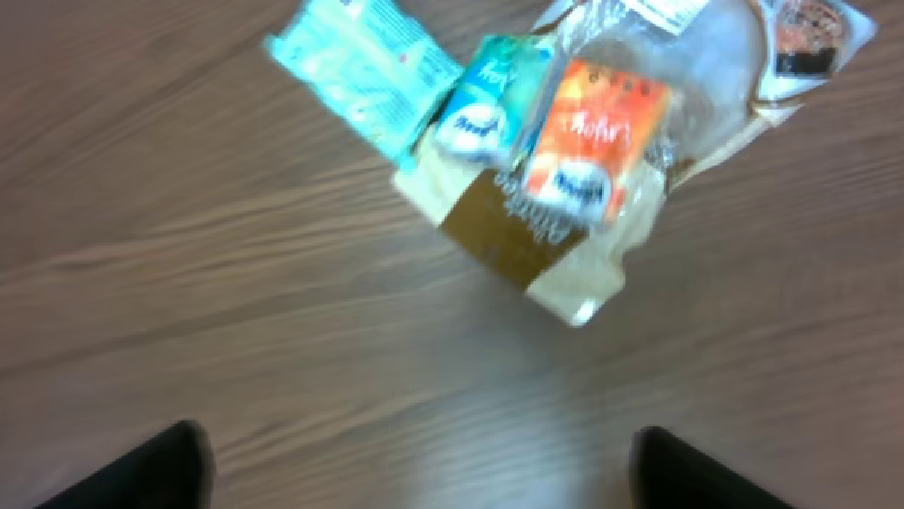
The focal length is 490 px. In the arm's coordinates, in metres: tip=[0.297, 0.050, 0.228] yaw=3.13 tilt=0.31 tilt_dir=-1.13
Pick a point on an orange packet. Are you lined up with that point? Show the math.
Orange packet: pixel (608, 106)
Spot straight below the gripper: (482, 270)
Offset right in the image ≈ 0.063 m
Offset up in the image ≈ 0.093 m
Image right, in the arm's axes = (cos(yaw), sin(yaw)) = (cos(3.13), sin(3.13)) = (-1.000, 0.012)
Image up, in the arm's axes = (-sin(yaw), cos(yaw)) = (-0.012, -1.000)
Move = offset right * image right + offset up * image up = 0.063 * (-1.000, 0.012) + 0.093 * (-0.012, -1.000) = (-0.064, -0.092) m
Goal = tip + move = (0.297, 0.050) + (-0.064, -0.092) = (0.233, -0.042) m
Distance to move = sqrt((-0.064)^2 + (-0.092)^2) = 0.112 m
Lined up (within 0.02 m)? 0.112 >= 0.02, so no
